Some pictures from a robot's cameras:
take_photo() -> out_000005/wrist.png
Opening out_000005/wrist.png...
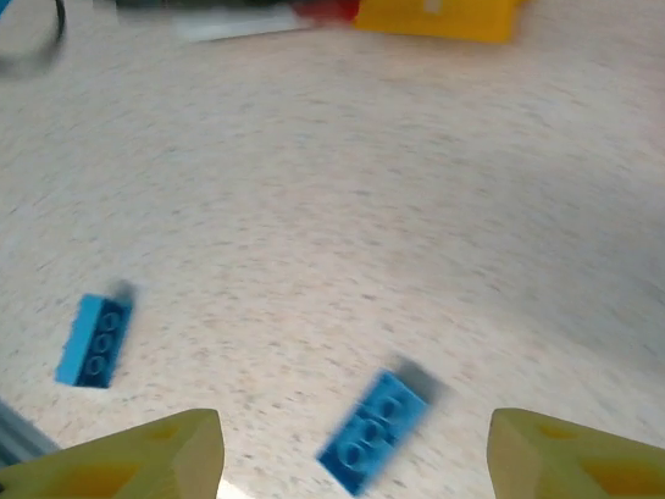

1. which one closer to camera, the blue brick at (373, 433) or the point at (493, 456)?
The point at (493, 456)
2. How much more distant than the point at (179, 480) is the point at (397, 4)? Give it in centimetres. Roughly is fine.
25 centimeters
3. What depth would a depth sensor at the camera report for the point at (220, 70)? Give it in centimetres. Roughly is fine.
42 centimeters
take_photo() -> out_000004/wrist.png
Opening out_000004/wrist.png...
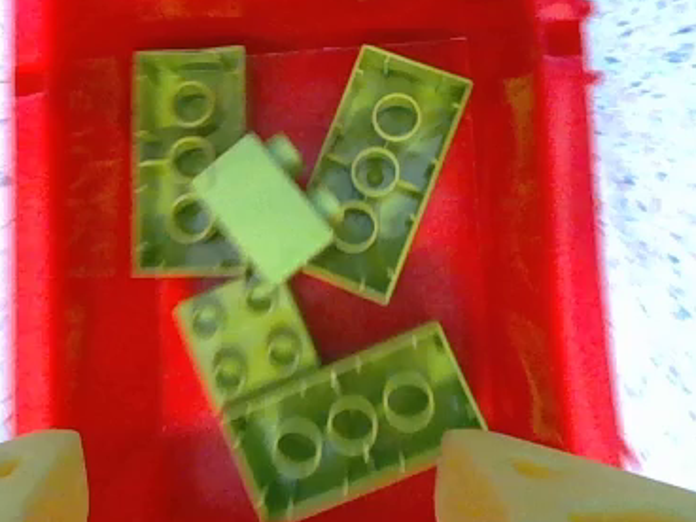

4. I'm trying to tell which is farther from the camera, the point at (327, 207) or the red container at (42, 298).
The point at (327, 207)
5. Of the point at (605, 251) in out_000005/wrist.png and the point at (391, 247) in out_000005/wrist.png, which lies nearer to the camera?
The point at (605, 251) in out_000005/wrist.png
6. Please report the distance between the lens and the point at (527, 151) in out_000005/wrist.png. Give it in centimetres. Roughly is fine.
30 centimeters
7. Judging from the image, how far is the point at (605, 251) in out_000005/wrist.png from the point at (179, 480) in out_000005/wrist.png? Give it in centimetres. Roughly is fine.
27 centimeters
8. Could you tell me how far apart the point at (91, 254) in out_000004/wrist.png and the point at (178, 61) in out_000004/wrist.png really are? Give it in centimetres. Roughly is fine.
6 centimeters
